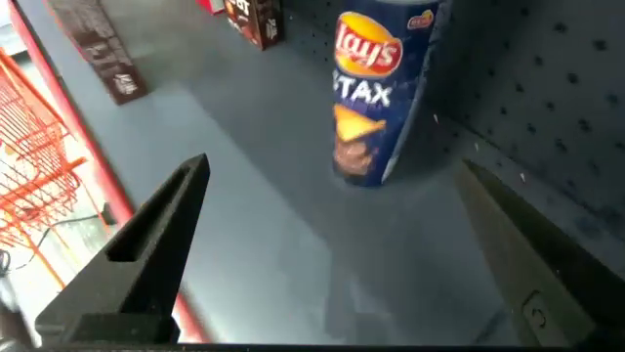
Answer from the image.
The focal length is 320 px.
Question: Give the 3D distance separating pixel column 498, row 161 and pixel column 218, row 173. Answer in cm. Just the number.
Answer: 29.5

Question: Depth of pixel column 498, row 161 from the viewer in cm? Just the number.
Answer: 32.0

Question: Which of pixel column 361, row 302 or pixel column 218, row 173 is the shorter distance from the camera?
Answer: pixel column 361, row 302

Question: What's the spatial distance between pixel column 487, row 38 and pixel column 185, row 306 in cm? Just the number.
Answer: 33.9

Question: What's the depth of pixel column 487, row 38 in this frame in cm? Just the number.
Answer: 24.9

